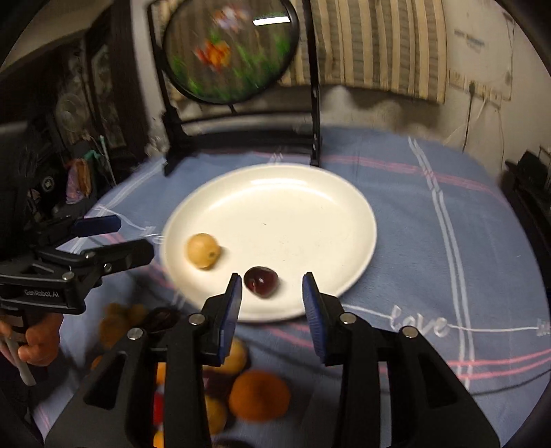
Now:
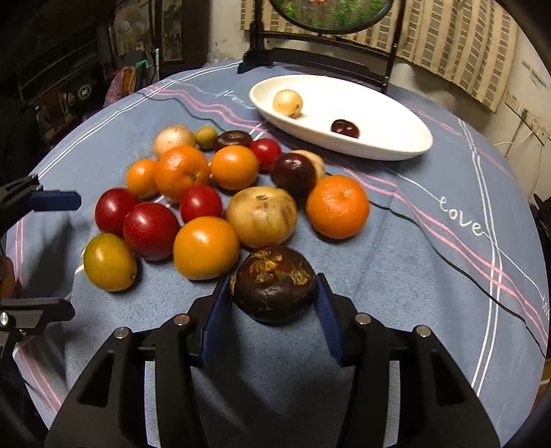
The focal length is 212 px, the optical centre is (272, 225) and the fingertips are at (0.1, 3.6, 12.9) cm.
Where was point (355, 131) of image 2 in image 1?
[273, 282]
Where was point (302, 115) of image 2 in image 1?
[224, 251]
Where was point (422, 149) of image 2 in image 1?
[364, 264]
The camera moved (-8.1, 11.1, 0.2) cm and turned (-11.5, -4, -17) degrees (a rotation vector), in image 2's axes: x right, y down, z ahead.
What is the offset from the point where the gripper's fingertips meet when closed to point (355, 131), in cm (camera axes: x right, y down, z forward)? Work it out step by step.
Same point in image 1: (273, 282)
Lens distortion: too large to triangulate
Depth by eye ~ 19.0 cm
Right of the camera ~ 8.5 cm
Down from the camera ~ -9.6 cm
From the fingertips = (right, down, depth) - fingertips = (8.5, -9.6, 19.0) - (0.1, 3.6, 12.9) = (8.4, -13.2, 6.1) cm
Between the fingers? no
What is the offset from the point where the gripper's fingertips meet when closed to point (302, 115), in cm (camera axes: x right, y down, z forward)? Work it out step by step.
Same point in image 1: (224, 251)
Lens distortion: too large to triangulate
Depth by eye ~ 25.2 cm
Right of the camera ~ 4.0 cm
Down from the camera ~ -14.5 cm
From the fingertips = (right, down, depth) - fingertips = (4.0, -14.5, 25.2) - (0.1, 3.6, 12.9) = (3.9, -18.1, 12.3) cm
Between the fingers? no
